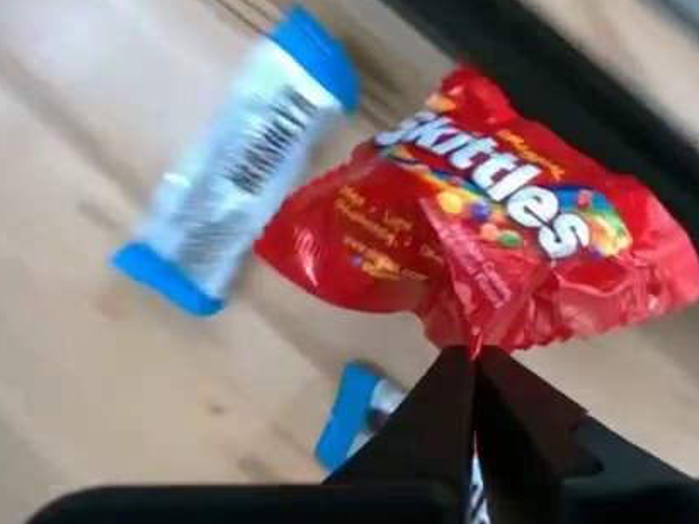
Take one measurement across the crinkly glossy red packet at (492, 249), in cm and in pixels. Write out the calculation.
True size ~ 5.3 cm
Edges: (431, 339), (566, 143)
Size in the image = sqrt((566 - 431)**2 + (339 - 143)**2) = 238 px
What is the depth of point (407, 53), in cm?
15.9
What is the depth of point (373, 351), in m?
0.169
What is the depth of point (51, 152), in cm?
17.7
